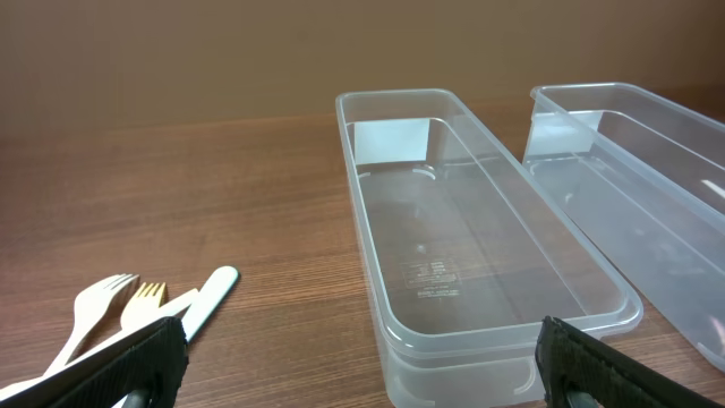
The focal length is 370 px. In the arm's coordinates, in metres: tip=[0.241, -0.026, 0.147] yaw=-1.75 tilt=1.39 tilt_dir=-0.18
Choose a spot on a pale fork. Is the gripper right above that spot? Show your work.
Pale fork: pixel (107, 292)
Going straight down, the gripper lands: below the image
Gap right in the image: about -0.205 m
Gap up in the image: about 0.136 m
Image right, in the arm's axes = (cos(yaw), sin(yaw)) = (cos(-1.75), sin(-1.75)) = (-0.178, -0.984)
Image up, in the arm's axes = (-sin(yaw), cos(yaw)) = (0.984, -0.178)
Move = gap right * image right + gap up * image up = -0.205 * (-0.178, -0.984) + 0.136 * (0.984, -0.178) = (0.170, 0.178) m
New position = tip + move = (0.241, -0.026) + (0.170, 0.178) = (0.411, 0.152) m
Distance to move = sqrt(0.170^2 + 0.178^2) = 0.246 m
Lined up (within 0.02 m)? 0.246 >= 0.02, so no
